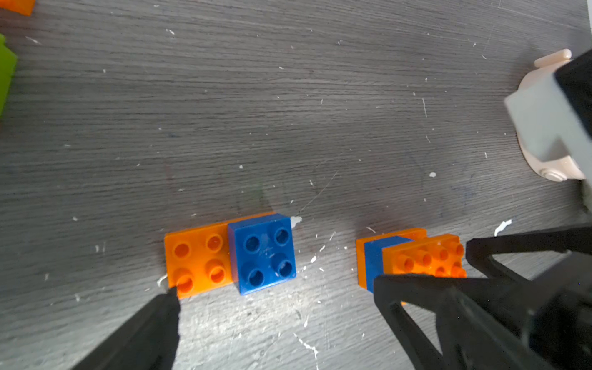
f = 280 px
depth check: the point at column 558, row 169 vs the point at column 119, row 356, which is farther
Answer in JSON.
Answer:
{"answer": "point at column 558, row 169"}
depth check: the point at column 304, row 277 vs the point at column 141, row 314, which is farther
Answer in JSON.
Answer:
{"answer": "point at column 304, row 277"}
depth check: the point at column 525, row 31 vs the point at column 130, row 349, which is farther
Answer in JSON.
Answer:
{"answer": "point at column 525, row 31"}
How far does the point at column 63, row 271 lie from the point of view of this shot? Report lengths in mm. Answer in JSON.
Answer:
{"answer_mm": 139}
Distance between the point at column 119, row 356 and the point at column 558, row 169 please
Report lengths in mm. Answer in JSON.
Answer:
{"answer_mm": 403}
